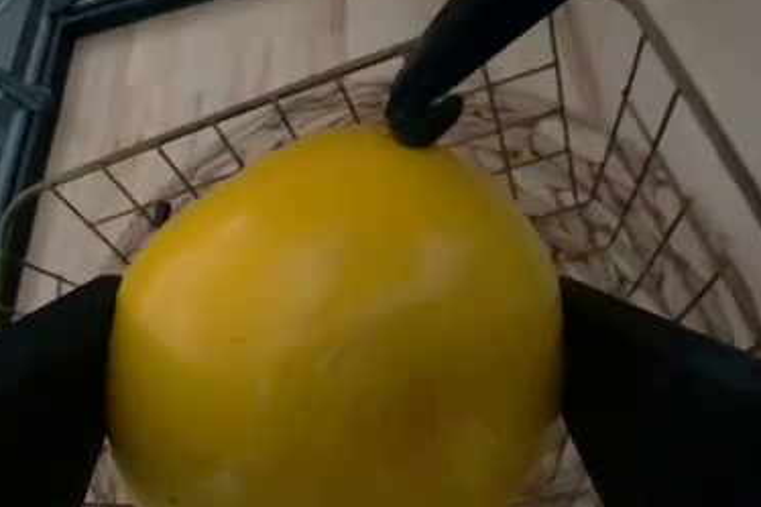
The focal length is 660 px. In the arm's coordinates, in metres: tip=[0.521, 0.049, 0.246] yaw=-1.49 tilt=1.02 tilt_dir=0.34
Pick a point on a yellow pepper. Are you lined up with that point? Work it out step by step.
Yellow pepper: at (336, 332)
Spot straight below the gripper: (344, 312)
Offset right in the picture ≈ 0.006 m
Offset up in the picture ≈ -0.015 m
Picture right, in the arm's axes = (cos(yaw), sin(yaw)) = (cos(-1.49), sin(-1.49)) = (0.081, -0.997)
Picture up, in the arm's axes = (-sin(yaw), cos(yaw)) = (0.997, 0.081)
Move = offset right × picture right + offset up × picture up = 0.006 × (0.081, -0.997) + (-0.015) × (0.997, 0.081) = (-0.014, -0.007) m
Goal = tip + move = (0.521, 0.049) + (-0.014, -0.007) = (0.507, 0.042) m
Length of the move = √((-0.014)² + (-0.007)²) = 0.016 m
Lined up (within 0.02 m)? 0.016 < 0.02, so yes
